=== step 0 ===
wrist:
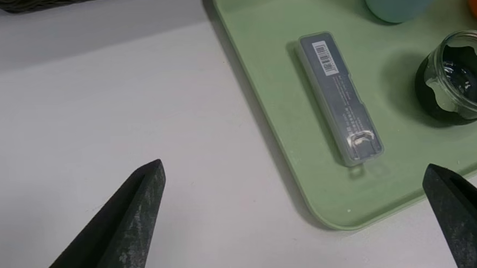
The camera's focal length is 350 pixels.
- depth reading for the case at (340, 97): 11.9in
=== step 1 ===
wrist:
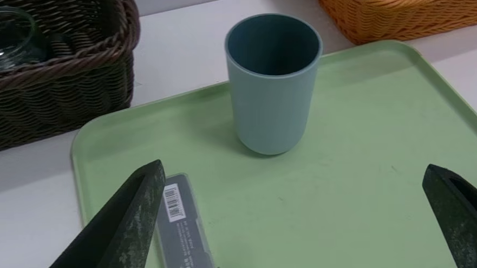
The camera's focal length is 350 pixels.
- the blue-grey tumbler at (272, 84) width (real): 2.5in
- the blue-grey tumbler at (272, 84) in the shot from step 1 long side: 4.5in
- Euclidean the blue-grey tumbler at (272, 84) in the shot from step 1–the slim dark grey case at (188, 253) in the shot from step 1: 5.4in
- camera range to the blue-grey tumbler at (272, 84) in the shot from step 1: 9.5in
